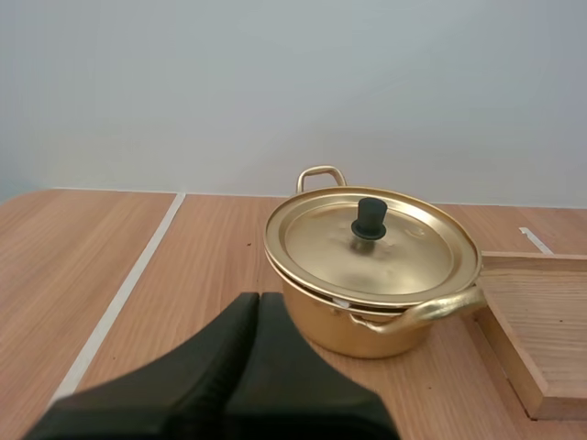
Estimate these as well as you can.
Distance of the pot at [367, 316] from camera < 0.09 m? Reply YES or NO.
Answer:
NO
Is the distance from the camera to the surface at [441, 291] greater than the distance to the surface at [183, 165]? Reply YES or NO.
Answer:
NO
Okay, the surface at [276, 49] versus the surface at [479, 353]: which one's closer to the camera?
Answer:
surface at [479, 353]
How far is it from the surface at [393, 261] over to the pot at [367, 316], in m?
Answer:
0.054
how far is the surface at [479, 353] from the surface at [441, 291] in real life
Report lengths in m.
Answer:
0.095
